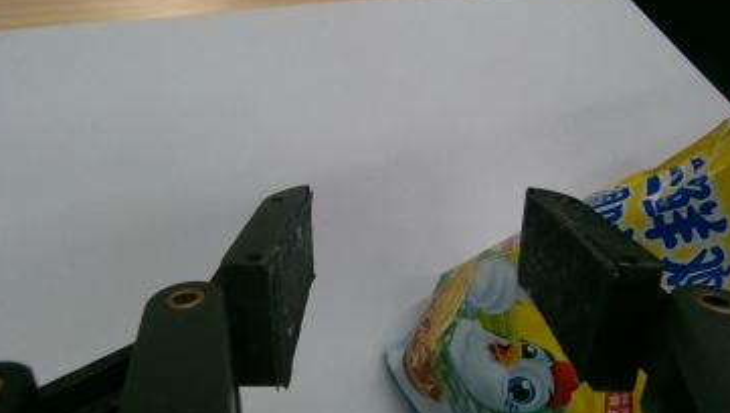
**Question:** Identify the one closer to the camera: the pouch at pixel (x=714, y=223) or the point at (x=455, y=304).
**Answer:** The pouch at pixel (x=714, y=223).

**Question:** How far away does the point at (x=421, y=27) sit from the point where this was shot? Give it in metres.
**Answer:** 0.394 m.

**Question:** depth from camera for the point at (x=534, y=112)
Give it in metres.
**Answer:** 0.386 m.

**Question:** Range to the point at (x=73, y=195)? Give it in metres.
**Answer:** 0.222 m.

